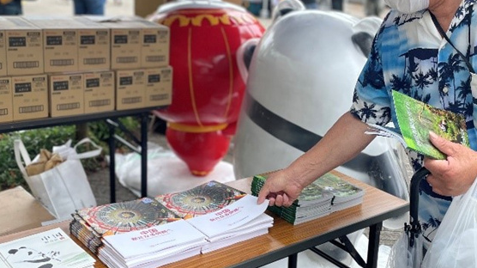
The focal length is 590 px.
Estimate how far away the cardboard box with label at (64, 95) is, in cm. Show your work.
Edge pixels: (66, 74), (66, 116)
Physical span ≈ 22.6 cm
Span in the image = 116 - 74 = 42 px
Depth = focal length · physical span / span in the image = 590 · 22.6 / 42 = 317.5 cm
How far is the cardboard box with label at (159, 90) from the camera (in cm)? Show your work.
Edge pixels: (158, 68), (158, 109)
Physical span ≈ 24.8 cm
Span in the image = 109 - 68 = 41 px
Depth = focal length · physical span / span in the image = 590 · 24.8 / 41 = 356.9 cm
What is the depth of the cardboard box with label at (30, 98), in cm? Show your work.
Edge pixels: (30, 75), (30, 120)
Physical span ≈ 23.0 cm
Span in the image = 120 - 75 = 45 px
Depth = focal length · physical span / span in the image = 590 · 23.0 / 45 = 301.6 cm
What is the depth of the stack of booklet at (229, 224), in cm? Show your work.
Edge pixels: (201, 248), (272, 218)
Physical span ≈ 26.0 cm
Span in the image = √((272 - 201)² + (248 - 218)²) = 77 px
Depth = focal length · physical span / span in the image = 590 · 26.0 / 77 = 199.2 cm
